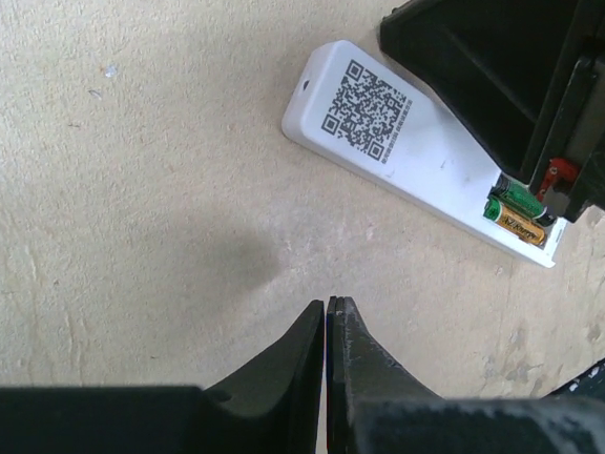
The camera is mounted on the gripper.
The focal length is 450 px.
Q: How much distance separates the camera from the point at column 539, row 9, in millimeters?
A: It's roughly 109 millimeters from the lens.
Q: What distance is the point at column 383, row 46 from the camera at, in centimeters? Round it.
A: About 17 centimeters from the camera.
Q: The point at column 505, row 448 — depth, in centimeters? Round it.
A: The point at column 505, row 448 sits about 3 centimeters away.
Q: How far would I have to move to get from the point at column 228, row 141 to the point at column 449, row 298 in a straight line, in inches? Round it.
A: Around 5 inches.
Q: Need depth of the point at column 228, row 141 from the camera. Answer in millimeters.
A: 158 millimeters, roughly.
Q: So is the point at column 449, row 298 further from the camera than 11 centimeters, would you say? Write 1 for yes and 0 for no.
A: 1
